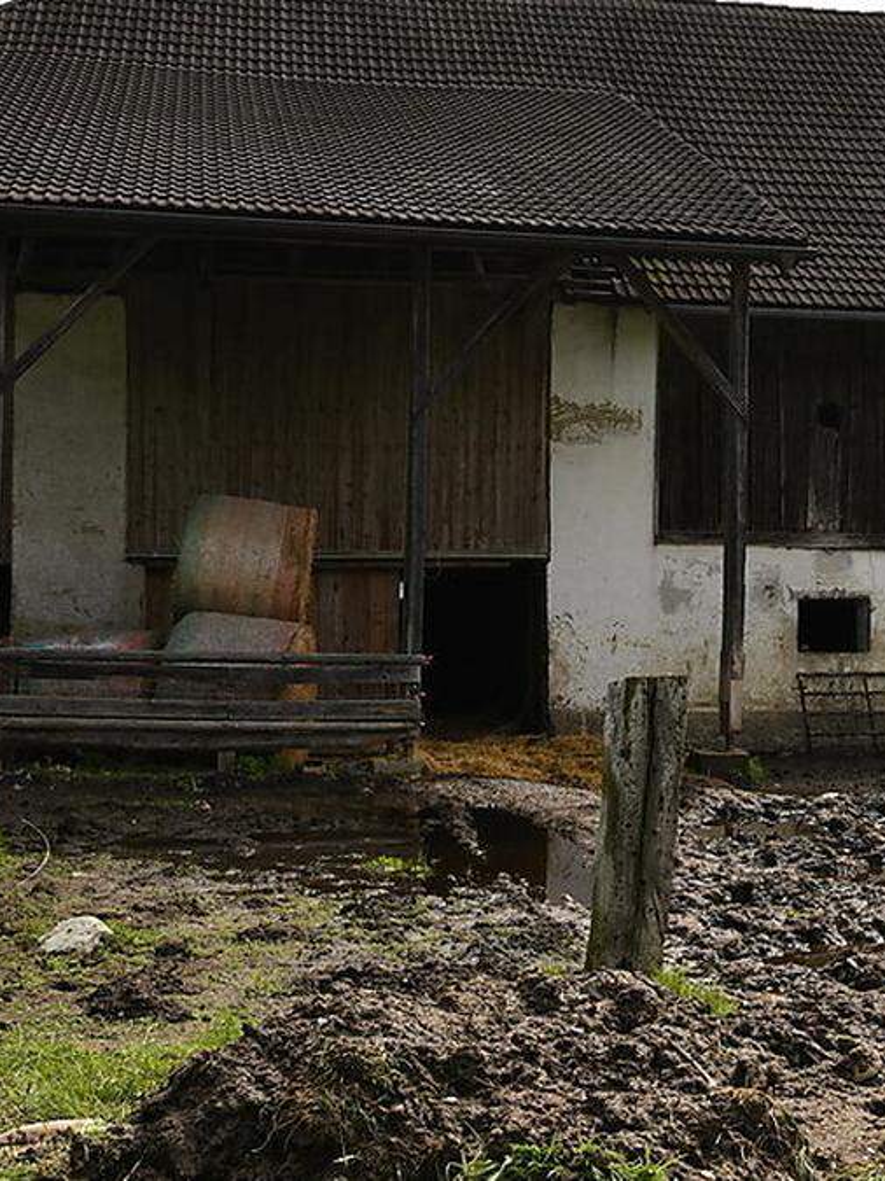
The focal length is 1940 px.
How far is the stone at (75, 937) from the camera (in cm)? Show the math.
Edge pixels: (38, 944), (114, 933)
True size ≈ 29.5 cm
Size in pixels = √((114 - 38)² + (944 - 933)²) = 77 px
Distance from the camera = focal length · true size / size in pixels = 1940 · 29.5 / 77 = 743.2 cm
